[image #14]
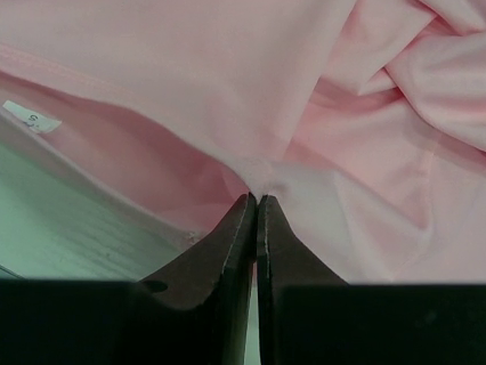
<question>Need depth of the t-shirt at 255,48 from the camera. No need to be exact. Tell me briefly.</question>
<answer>Depth: 243 mm.</answer>
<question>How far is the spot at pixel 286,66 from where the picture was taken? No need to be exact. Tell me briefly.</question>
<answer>240 mm.</answer>
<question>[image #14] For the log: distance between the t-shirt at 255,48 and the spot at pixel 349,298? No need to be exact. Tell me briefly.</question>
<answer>Straight line: 225 mm.</answer>
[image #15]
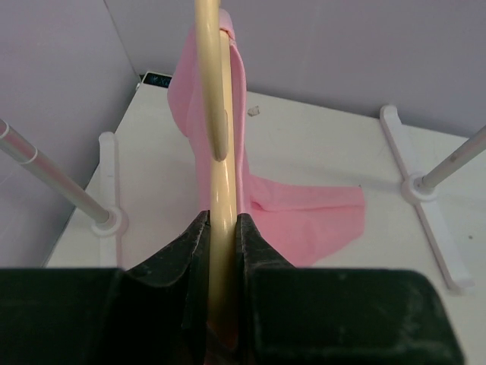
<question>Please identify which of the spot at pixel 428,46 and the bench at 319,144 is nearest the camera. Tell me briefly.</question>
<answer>It looks like the spot at pixel 428,46 is nearer.</answer>
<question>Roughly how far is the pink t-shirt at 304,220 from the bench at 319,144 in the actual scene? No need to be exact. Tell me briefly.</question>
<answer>Around 167 mm.</answer>
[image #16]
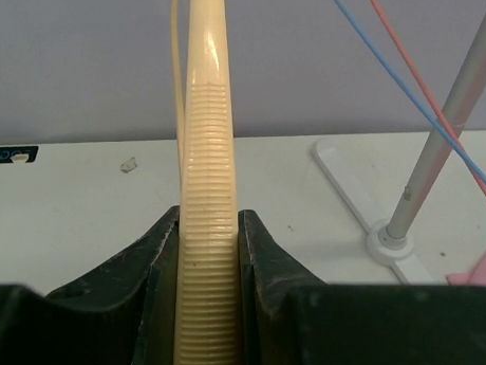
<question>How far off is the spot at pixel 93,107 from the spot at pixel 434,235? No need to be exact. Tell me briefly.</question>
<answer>roughly 530 mm</answer>
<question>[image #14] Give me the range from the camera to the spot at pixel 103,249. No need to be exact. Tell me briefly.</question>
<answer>It's roughly 231 mm from the lens.</answer>
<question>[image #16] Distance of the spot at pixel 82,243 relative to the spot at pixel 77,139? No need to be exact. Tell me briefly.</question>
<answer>I'd say 198 mm.</answer>
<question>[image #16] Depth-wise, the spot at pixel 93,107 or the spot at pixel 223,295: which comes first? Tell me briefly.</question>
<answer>Closer: the spot at pixel 223,295</answer>
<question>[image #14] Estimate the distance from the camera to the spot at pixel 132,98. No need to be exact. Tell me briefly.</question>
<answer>232 mm, roughly.</answer>
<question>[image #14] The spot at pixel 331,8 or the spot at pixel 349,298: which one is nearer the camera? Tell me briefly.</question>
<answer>That's the spot at pixel 349,298.</answer>
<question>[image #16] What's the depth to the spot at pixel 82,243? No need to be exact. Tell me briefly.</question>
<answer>Roughly 568 mm from the viewpoint.</answer>
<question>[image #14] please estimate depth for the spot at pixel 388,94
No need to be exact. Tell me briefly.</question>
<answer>Close to 255 mm.</answer>
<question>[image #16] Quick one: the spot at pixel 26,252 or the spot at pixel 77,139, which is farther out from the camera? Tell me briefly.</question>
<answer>The spot at pixel 77,139 is further away.</answer>
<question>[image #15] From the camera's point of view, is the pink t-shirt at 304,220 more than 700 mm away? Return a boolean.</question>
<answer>False</answer>
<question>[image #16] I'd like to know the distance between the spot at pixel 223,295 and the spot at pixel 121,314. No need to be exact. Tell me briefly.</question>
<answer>They're about 48 mm apart.</answer>
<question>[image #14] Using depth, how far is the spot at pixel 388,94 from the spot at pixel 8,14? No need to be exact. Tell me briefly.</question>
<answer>Looks like 210 mm.</answer>
